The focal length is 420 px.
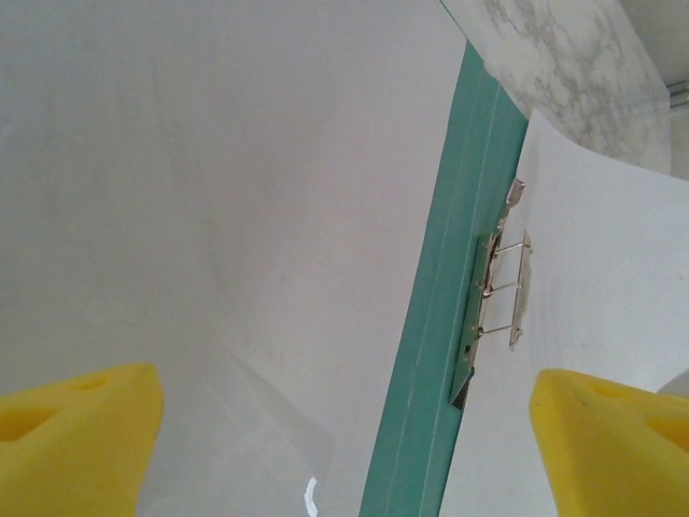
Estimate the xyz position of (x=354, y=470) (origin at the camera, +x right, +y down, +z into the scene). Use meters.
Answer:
(0.005, 0.089, 0.174)

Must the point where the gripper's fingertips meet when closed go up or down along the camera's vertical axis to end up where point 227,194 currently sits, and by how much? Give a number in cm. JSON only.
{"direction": "up", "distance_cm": 5.1}

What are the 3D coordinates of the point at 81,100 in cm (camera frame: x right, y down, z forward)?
(-7.3, -4.3, 11.6)

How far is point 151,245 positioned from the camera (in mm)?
126

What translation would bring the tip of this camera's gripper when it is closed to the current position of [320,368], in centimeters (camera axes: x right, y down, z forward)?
(-1.0, 1.4, 7.0)

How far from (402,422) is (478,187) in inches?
5.51

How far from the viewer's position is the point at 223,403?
0.453 ft

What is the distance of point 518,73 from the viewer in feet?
0.97

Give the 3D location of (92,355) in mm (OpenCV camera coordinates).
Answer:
(-69, 27, 114)

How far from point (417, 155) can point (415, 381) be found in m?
0.11

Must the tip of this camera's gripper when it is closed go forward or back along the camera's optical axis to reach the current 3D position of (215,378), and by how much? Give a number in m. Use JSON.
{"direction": "forward", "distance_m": 0.042}

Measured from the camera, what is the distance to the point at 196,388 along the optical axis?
133 mm

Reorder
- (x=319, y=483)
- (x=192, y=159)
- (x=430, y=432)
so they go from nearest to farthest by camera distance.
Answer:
(x=192, y=159), (x=319, y=483), (x=430, y=432)

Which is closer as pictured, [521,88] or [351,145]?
[351,145]

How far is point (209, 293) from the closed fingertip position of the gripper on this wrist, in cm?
6.4

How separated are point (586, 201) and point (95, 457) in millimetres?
402

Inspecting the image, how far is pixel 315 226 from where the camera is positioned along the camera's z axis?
168 millimetres

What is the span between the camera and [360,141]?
186mm

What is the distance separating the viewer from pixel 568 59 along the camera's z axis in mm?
363

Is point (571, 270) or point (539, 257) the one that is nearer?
point (539, 257)

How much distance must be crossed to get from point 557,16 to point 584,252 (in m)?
0.20

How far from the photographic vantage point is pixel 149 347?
0.12 meters

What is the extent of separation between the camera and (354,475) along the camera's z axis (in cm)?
17.4

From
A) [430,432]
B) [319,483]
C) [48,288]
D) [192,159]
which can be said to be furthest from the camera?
[430,432]

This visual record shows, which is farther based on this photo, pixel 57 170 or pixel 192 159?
pixel 192 159

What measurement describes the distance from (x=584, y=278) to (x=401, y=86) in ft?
0.83

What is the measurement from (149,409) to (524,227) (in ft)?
0.86
